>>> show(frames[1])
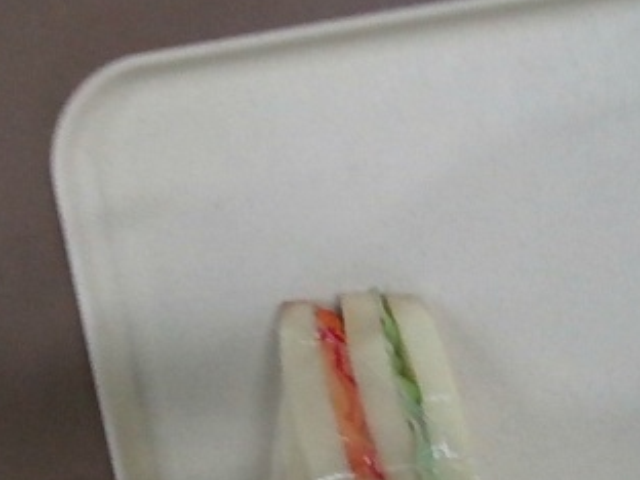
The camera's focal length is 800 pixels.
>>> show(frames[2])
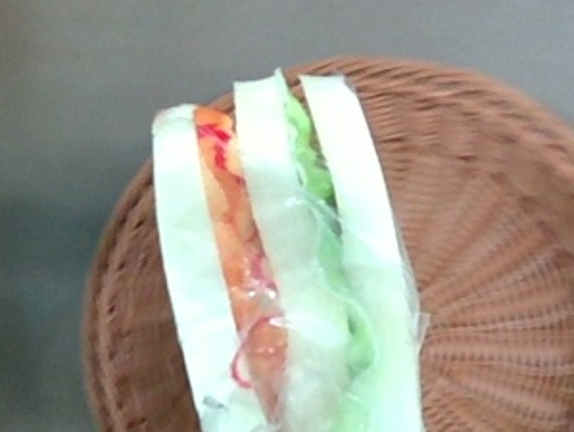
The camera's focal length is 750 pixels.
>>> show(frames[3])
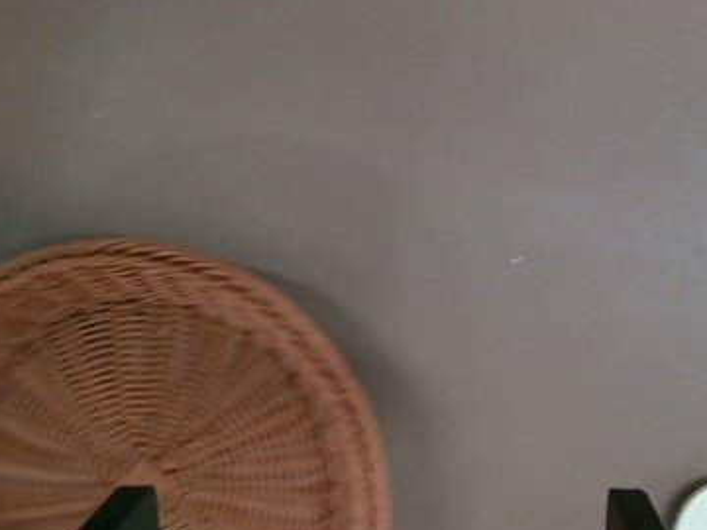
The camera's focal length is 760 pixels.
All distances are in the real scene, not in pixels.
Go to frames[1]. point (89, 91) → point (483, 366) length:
153 millimeters
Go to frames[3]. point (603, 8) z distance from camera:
432 millimeters
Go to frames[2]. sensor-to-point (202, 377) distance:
133 millimeters
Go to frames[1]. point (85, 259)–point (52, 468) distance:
76 millimeters
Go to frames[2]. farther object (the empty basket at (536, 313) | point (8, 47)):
point (8, 47)
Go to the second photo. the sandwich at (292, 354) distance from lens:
133 millimeters
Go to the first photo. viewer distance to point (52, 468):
269 millimeters
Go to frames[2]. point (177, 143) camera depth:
145 millimeters
